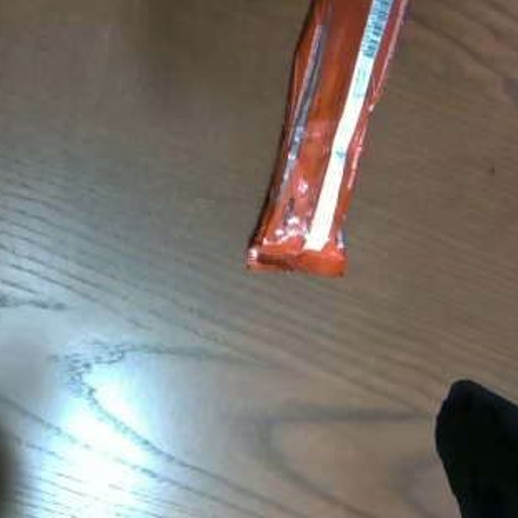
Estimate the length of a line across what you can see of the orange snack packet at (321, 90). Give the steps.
Real size: about 4.1 cm
Edges: (292, 82), (374, 105)
Size in pixels = sqrt((374 - 292)^2 + (105 - 82)^2) = 85 px
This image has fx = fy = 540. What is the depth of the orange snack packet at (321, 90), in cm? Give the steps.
Depth = focal length * real size / size in pixels = 540 * 4.1 / 85 = 26.0 cm
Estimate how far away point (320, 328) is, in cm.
30.4
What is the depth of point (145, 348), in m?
0.300
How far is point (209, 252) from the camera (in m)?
0.292
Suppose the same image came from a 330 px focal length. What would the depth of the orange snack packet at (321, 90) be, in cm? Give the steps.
Depth = focal length * real size / size in pixels = 330 * 4.1 / 85 = 15.9 cm
